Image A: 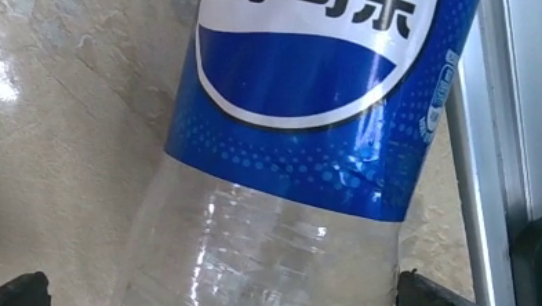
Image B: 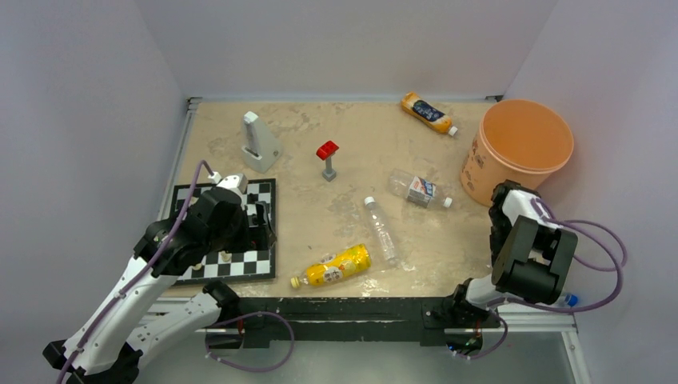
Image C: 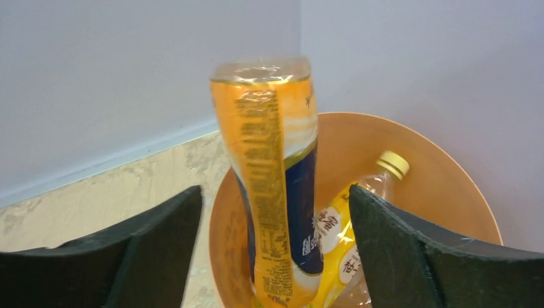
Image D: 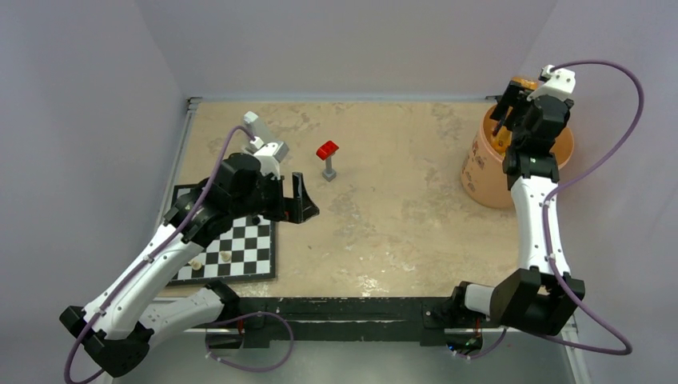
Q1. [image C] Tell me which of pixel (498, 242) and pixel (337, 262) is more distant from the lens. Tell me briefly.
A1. Pixel (337, 262), by depth.

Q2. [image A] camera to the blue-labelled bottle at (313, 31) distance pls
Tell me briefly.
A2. Roughly 0.108 m.

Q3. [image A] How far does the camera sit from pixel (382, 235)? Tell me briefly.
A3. 0.120 m from the camera.

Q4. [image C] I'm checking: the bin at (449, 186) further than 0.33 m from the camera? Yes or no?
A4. no

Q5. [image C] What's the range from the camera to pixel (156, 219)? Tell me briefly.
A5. It's 0.096 m away.

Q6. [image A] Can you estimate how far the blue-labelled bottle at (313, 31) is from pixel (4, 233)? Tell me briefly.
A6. roughly 0.099 m

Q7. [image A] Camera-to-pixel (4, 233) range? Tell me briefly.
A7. The depth is 0.153 m.

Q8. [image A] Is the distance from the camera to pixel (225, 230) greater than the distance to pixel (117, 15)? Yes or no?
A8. no

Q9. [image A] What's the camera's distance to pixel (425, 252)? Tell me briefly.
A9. I'd say 0.195 m.

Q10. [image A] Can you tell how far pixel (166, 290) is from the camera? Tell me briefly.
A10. Looks like 0.120 m.

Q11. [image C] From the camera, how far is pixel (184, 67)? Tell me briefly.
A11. About 0.484 m from the camera.

